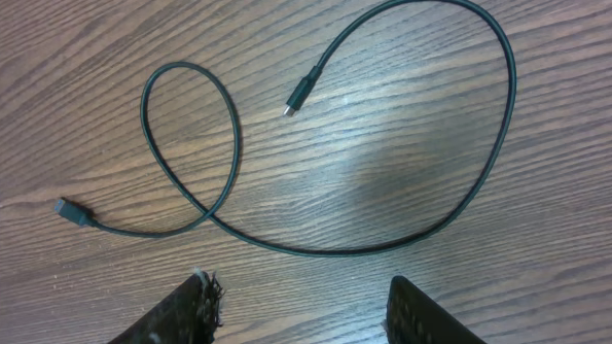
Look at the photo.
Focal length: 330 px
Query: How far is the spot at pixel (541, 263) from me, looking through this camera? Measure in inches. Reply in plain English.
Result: Seen from the camera, the spot at pixel (541, 263) lies at a depth of 9.0 in.
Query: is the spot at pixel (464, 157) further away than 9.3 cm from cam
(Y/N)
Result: Y
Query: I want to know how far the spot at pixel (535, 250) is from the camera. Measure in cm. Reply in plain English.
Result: From the lens, the spot at pixel (535, 250) is about 22.7 cm away.
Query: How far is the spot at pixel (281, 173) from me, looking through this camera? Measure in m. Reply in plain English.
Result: In this image, the depth of the spot at pixel (281, 173) is roughly 0.260 m.
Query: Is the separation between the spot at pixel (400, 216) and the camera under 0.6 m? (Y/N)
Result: Y
